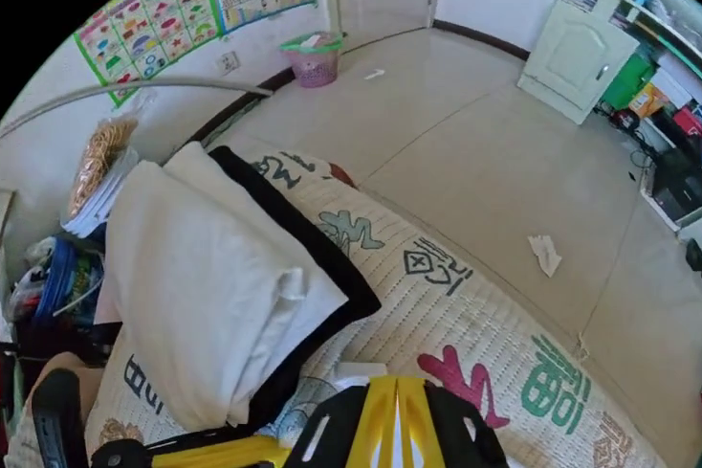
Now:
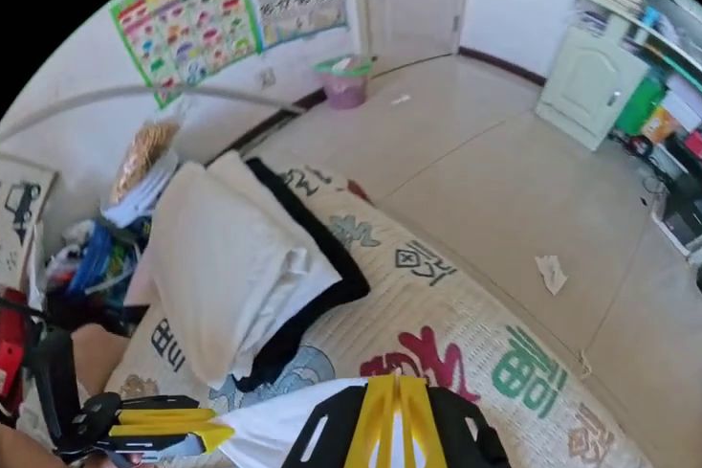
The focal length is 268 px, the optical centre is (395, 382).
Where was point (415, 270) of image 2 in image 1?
[429, 276]
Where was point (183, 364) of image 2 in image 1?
[162, 407]
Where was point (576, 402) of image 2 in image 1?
[600, 412]
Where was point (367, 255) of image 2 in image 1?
[371, 259]
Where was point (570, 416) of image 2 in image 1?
[595, 428]
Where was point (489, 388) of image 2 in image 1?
[518, 409]
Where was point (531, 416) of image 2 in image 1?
[559, 434]
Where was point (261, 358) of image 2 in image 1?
[258, 401]
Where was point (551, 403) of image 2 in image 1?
[577, 417]
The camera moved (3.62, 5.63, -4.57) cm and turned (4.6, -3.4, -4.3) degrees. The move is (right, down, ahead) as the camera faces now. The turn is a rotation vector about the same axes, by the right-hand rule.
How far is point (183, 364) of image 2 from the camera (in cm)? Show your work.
Match in image 1: (162, 407)
Lens distortion: too large to triangulate
Depth by eye ≈ 29.4 cm
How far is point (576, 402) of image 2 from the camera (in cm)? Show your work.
Match in image 1: (600, 412)
Lens distortion: too large to triangulate
Depth by eye ≈ 31.9 cm
